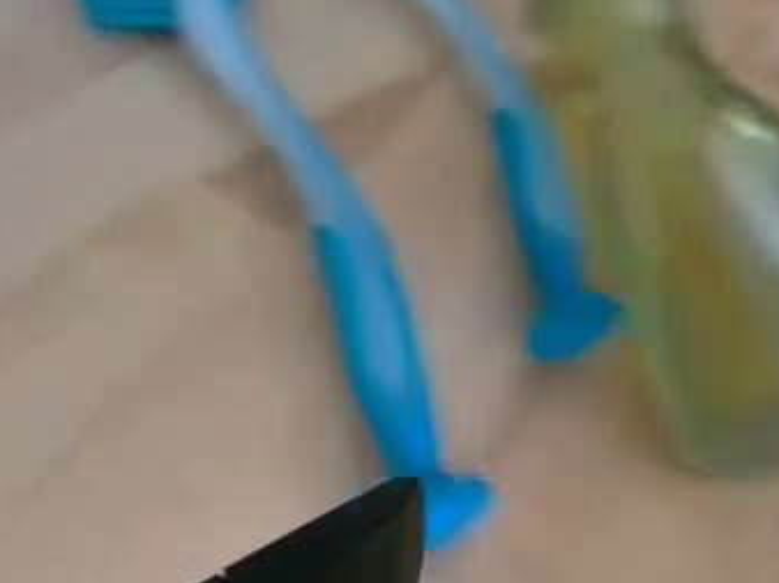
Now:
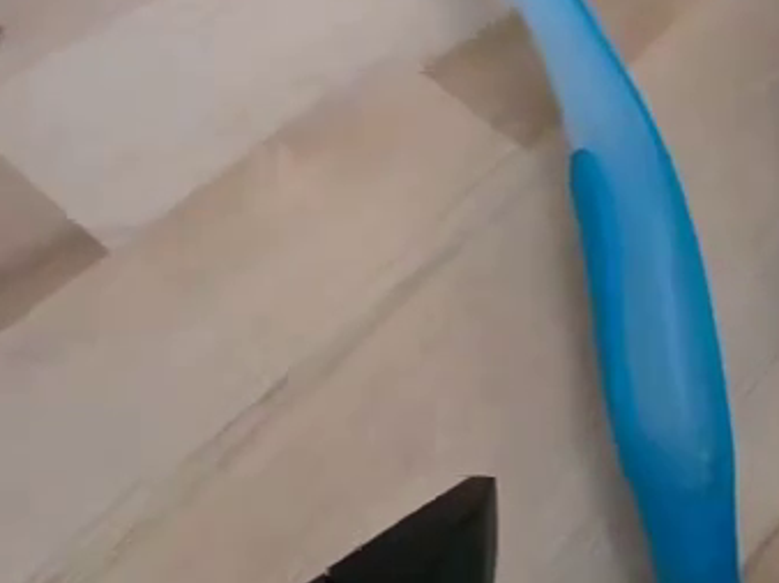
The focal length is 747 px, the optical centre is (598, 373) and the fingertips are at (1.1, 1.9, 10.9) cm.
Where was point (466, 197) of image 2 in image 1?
[237, 265]
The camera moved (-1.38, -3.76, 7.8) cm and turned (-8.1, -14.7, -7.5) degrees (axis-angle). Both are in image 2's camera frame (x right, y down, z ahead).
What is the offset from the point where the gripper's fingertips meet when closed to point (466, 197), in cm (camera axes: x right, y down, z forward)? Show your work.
Match in image 1: (237, 265)
Lens distortion: small
Without the rotation = (237, 265) rotated by (8.1, 14.7, 7.5) degrees = (466, 135)
Parallax in y = 135 - 197 = -62 px
Pixels from centre = 135 - 373 = -238 px
Depth = (focal length * move down - pixels from centre * move ahead) / parallax = (747 * (-3.76) - (-238) * 7.8) / (-62) = (-2808.72 - (-1856.4)) / (-62) = -952.32 / (-62) = 15.4 cm
Right of the camera = (x - centre x) * depth / focal length = (466 - 598) * 15.4 / 747 = -2.7 cm
Down from the camera = (y - centre y) * depth / focal length = (197 - 373) * 15.4 / 747 = -3.6 cm
From the fingertips = (right, down, depth) - fingertips = (-2.7, -3.6, 15.4) - (1.1, 1.9, 10.9) = (-3.8, -5.5, 4.5) cm
Would the fingertips close on that exact spot? no
